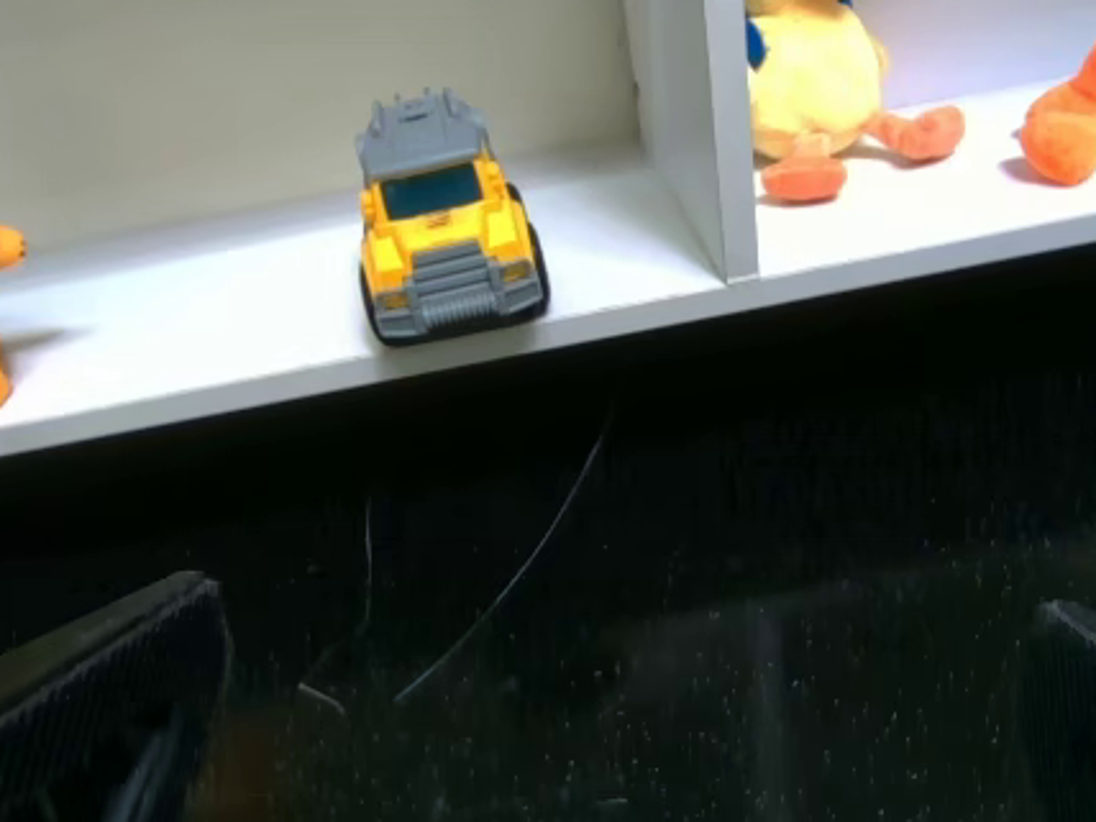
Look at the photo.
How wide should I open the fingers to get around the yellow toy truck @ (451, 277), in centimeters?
About 5.2 cm.
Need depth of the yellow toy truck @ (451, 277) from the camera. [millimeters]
About 266 mm.
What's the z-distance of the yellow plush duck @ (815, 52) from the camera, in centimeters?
About 34.1 cm.
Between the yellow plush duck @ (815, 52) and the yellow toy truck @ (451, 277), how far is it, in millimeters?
About 188 mm.
